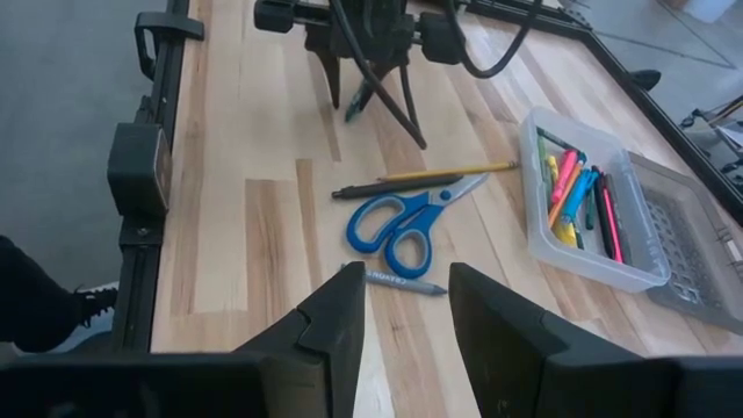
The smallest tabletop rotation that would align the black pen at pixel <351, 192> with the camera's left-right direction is 23°.
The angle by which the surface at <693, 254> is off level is 2°.
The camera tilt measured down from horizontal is 49°.
